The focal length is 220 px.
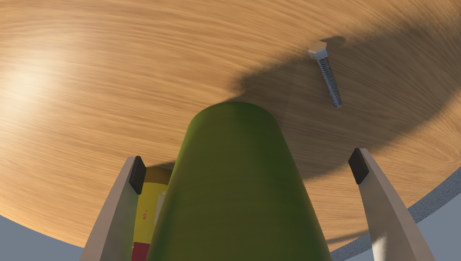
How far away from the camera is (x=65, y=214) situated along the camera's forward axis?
10.81 inches

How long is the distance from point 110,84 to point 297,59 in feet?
0.346

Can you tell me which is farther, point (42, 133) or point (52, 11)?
point (42, 133)

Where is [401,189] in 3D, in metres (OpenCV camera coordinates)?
(0.233, 0.080, 0.235)

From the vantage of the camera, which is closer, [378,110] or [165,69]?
[165,69]

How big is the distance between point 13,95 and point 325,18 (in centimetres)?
21.5

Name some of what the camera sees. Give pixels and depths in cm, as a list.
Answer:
- bolt [320, 55]: 9.7 cm
- cup [236, 194]: 7.8 cm

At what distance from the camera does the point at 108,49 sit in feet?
0.330

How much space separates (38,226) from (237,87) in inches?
23.97

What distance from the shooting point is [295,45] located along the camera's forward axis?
0.340ft

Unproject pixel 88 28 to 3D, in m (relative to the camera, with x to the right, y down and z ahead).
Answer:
(-0.072, -0.052, 0.090)

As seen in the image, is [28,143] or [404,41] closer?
[404,41]

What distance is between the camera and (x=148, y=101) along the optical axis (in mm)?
127

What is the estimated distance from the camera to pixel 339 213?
0.872ft

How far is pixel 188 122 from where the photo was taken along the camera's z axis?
0.140m

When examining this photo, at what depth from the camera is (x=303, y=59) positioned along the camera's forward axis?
0.109 m

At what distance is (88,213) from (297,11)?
0.336 metres

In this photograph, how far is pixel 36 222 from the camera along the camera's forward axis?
346 millimetres
